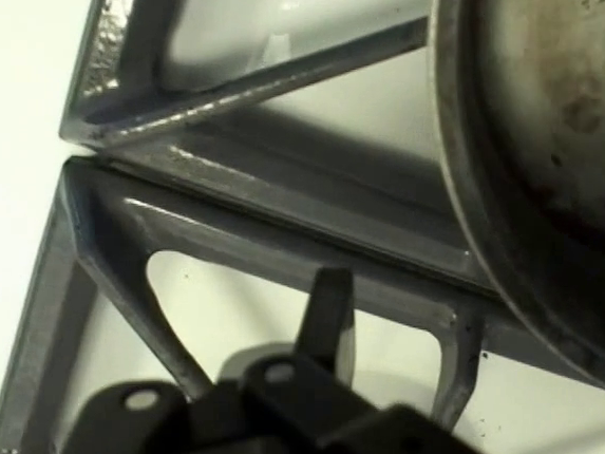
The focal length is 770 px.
In the comparison between the spot at (312, 202) and the spot at (43, 419), the closer to the camera is the spot at (312, 202).
In the comparison between the spot at (183, 307) and the spot at (306, 37), the closer to the camera is the spot at (306, 37).
In the comparison between the spot at (80, 121) and the spot at (492, 371), the closer to the camera is the spot at (80, 121).
The spot at (446, 292) appears at a camera distance of 24.3 cm.
The actual distance between the spot at (312, 202) and the spot at (446, 292) is close to 5.2 cm.
